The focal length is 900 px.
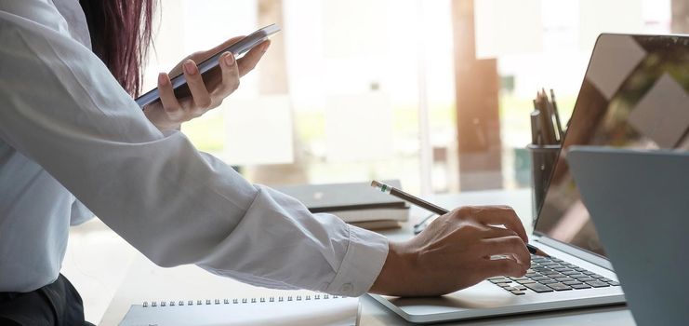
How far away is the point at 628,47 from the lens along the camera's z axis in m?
1.19

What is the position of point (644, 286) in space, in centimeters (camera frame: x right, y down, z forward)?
(20, 8, 59)

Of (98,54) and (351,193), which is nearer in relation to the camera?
(98,54)

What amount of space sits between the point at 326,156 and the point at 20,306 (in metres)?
3.10

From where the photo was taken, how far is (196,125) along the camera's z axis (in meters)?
3.98

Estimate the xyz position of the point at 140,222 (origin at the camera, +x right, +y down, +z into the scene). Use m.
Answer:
(-0.19, 0.05, 0.82)

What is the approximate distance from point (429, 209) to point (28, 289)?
49 centimetres

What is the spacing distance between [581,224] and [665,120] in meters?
0.18

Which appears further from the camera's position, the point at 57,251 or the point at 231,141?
the point at 231,141

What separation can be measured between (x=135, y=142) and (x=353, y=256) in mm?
244

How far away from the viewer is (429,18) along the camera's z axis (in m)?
4.02

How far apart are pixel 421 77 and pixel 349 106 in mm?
369

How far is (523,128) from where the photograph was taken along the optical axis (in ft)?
13.5

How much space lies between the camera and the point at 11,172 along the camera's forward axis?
917 mm

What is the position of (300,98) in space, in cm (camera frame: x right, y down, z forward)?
(-19, -29, 399)

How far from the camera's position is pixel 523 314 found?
3.02ft

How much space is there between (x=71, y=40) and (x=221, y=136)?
3173 mm

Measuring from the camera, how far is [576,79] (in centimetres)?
412

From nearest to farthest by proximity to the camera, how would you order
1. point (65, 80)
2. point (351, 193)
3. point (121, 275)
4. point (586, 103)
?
point (65, 80), point (586, 103), point (351, 193), point (121, 275)

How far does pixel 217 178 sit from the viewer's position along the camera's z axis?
2.77 feet

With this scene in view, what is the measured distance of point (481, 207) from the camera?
1003 mm

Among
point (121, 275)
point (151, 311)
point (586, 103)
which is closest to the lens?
point (151, 311)

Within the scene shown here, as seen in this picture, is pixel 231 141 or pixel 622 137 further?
pixel 231 141
